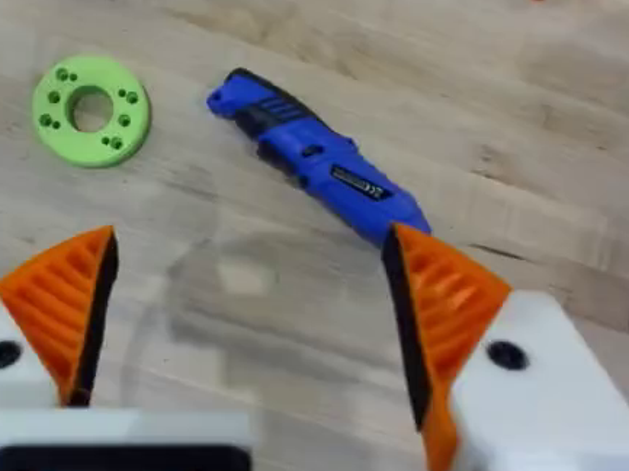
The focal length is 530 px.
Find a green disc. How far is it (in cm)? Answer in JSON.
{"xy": [84, 74], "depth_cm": 41.6}
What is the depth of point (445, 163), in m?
0.451
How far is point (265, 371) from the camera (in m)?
0.431
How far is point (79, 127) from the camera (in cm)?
43.2
